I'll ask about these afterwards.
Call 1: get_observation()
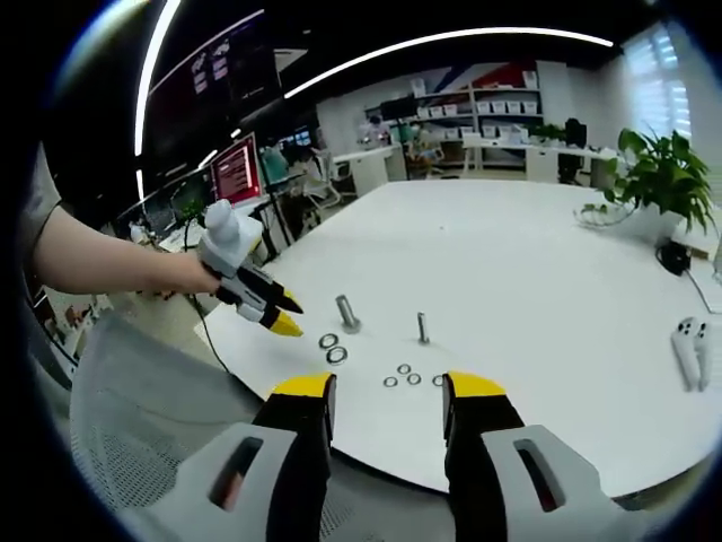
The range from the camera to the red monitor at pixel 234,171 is seventy-three centimetres.
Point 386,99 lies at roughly four hundred ninety-two centimetres from the camera.
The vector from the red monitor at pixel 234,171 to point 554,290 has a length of one hundred four centimetres.
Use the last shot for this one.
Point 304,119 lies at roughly five hundred nineteen centimetres from the camera.
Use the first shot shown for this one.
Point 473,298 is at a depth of forty centimetres.
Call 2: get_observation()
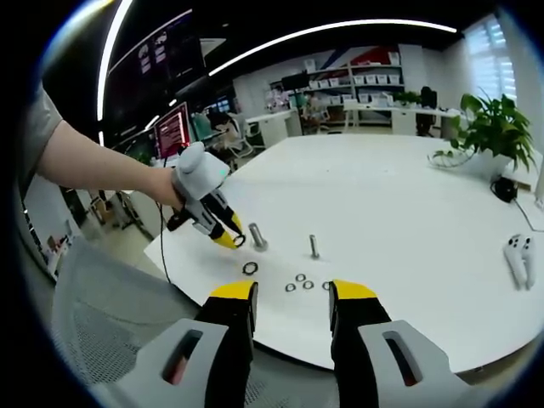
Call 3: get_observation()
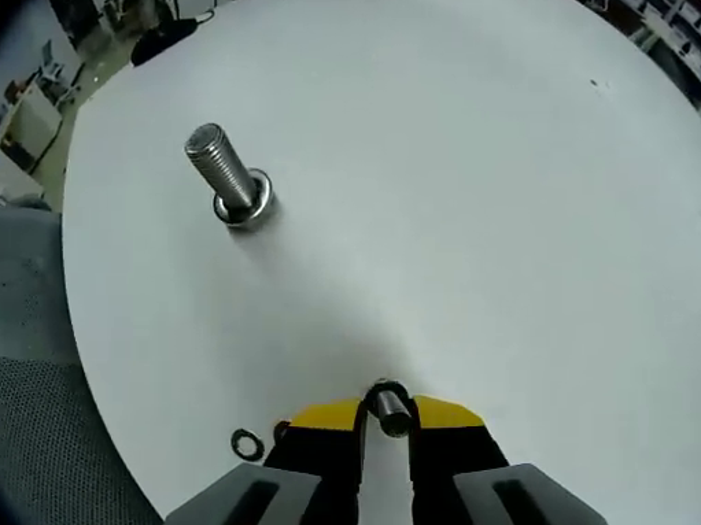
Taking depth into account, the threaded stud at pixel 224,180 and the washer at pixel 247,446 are fourteen centimetres apart.
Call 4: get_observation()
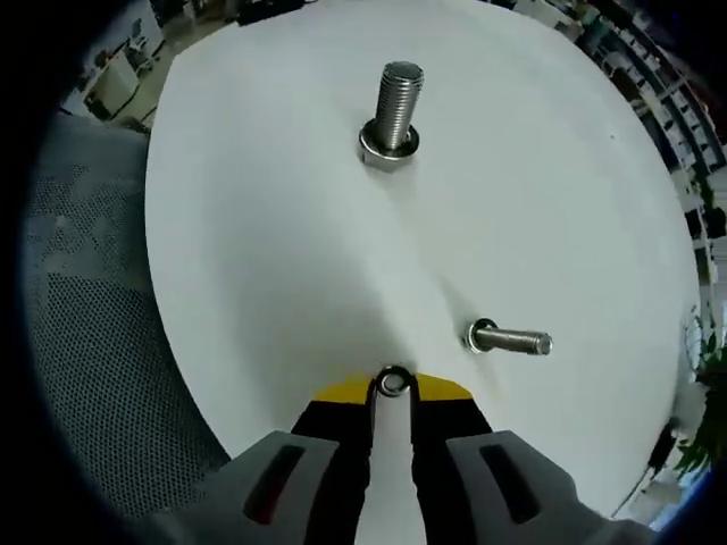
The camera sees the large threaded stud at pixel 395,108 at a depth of ten centimetres.
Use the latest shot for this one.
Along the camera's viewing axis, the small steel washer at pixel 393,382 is twelve centimetres out.
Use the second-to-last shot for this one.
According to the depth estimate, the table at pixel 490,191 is sixteen centimetres from the camera.
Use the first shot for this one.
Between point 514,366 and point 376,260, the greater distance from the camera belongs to point 376,260.
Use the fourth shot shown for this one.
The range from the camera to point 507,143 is sixteen centimetres.
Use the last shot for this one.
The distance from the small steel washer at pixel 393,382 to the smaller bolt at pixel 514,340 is seven centimetres.
